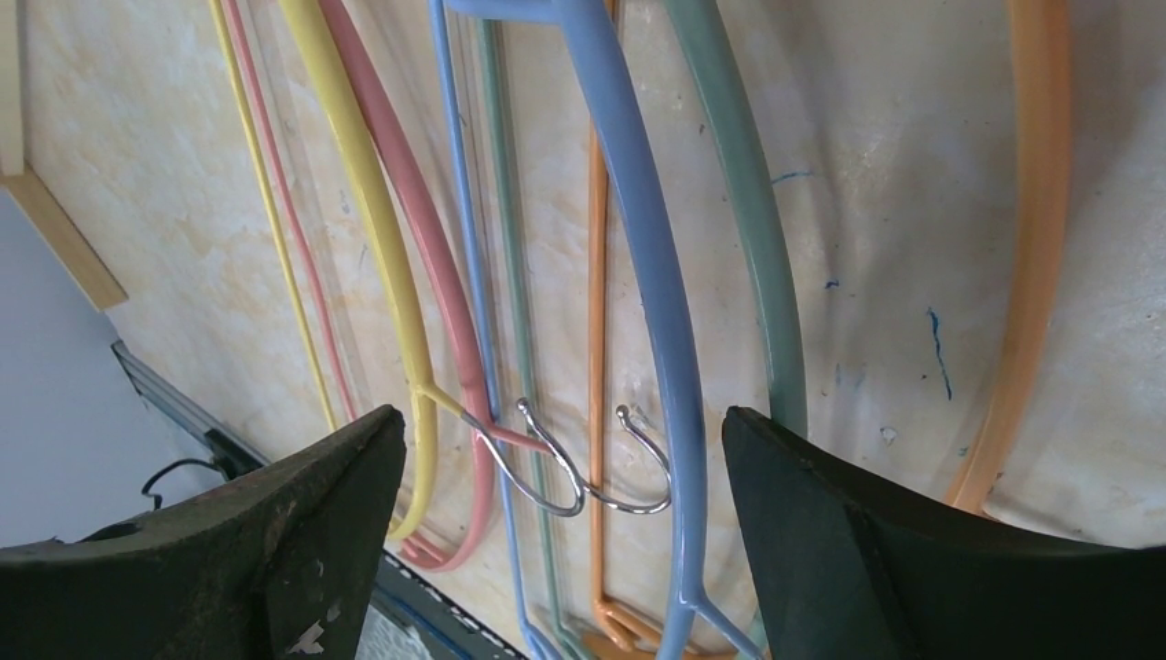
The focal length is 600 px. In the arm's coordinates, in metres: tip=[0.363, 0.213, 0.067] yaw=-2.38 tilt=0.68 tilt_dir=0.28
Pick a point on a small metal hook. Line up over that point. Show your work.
Small metal hook: pixel (564, 512)
Spot straight below the gripper: (664, 328)
Gap right in the image ≈ -0.042 m
Gap up in the image ≈ -0.117 m
Image right, in the arm's axes = (cos(yaw), sin(yaw)) = (cos(-2.38), sin(-2.38)) = (-0.724, -0.690)
Image up, in the arm's axes = (-sin(yaw), cos(yaw)) = (0.690, -0.724)
Move = gap right * image right + gap up * image up = -0.042 * (-0.724, -0.690) + (-0.117) * (0.690, -0.724) = (-0.050, 0.114) m
Target = tip + move = (0.363, 0.213) + (-0.050, 0.114) = (0.313, 0.327) m
Length of the move = sqrt((-0.050)^2 + 0.114^2) = 0.124 m
Lined up already (within 0.02 m)? 0.124 >= 0.02, so no
